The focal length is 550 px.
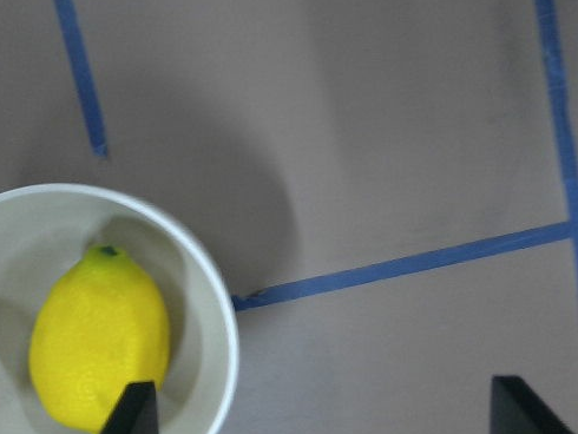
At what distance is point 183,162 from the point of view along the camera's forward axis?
0.30 m

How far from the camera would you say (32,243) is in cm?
28.6

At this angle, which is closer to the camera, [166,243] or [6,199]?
[6,199]

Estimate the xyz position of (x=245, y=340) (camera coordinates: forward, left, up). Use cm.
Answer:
(31.8, 2.5, -7.1)

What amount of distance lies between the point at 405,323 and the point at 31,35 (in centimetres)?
25.7

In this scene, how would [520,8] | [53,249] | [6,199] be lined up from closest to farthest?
[6,199] < [520,8] < [53,249]

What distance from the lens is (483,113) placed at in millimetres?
291

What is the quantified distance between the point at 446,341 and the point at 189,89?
201 millimetres

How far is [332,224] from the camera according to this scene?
0.30 m

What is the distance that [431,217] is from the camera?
303 millimetres

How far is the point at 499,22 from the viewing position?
0.28 metres

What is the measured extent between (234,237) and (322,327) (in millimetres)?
72

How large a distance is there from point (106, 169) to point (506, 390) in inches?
9.15

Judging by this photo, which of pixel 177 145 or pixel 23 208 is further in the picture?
pixel 177 145

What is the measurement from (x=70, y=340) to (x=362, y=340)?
15.7 cm

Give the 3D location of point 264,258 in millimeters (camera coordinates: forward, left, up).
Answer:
(308, 14, -23)

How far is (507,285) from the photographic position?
12.22 inches

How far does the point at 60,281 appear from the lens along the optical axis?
26.8 centimetres

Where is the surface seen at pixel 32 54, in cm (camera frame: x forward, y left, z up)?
(28.6, 13.6, 8.6)

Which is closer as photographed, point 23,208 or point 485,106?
point 23,208

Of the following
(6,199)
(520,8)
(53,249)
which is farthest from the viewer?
(53,249)

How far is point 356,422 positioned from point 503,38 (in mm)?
230

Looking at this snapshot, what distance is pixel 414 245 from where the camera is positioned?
306 mm
